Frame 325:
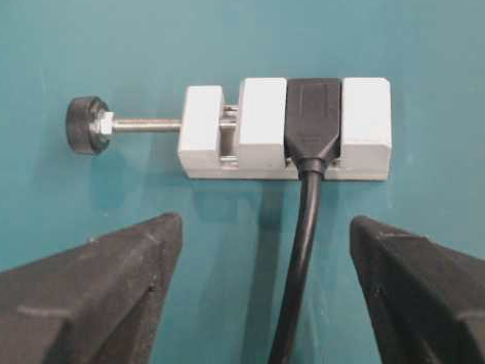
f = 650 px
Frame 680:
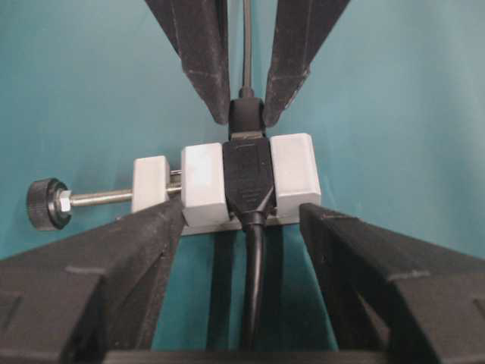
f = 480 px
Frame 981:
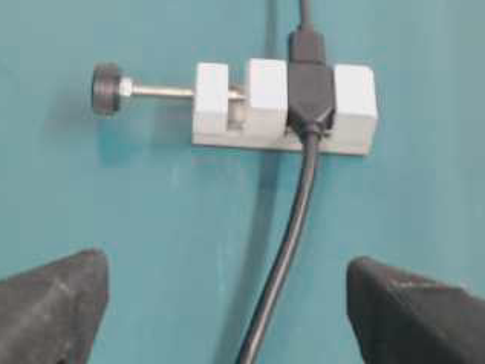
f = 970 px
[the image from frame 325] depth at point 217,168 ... 19.7 centimeters
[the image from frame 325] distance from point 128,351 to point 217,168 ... 8.6 centimeters
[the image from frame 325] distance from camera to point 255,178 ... 20.1 centimeters
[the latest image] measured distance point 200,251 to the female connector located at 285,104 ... 5.9 centimeters
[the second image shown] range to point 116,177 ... 19.2 centimeters
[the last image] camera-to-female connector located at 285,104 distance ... 33.9 centimeters
